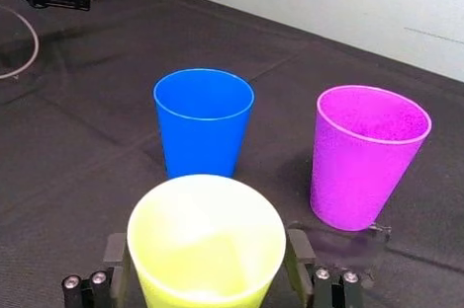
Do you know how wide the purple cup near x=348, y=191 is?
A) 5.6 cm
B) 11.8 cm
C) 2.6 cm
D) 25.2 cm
A)
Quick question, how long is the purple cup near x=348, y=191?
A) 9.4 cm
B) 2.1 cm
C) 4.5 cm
A)
